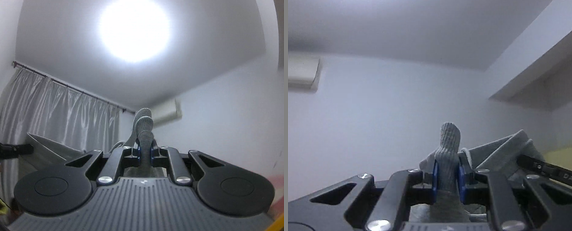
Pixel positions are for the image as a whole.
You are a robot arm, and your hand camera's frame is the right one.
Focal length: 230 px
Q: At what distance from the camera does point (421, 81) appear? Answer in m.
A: 1.939 m or so.
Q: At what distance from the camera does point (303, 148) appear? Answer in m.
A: 1.526 m or so.
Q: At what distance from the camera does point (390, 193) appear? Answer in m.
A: 0.081 m or so.
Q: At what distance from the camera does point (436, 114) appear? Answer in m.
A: 1.878 m or so.
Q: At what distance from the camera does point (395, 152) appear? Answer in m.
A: 1.698 m or so.
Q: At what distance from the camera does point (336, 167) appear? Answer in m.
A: 1.549 m or so.
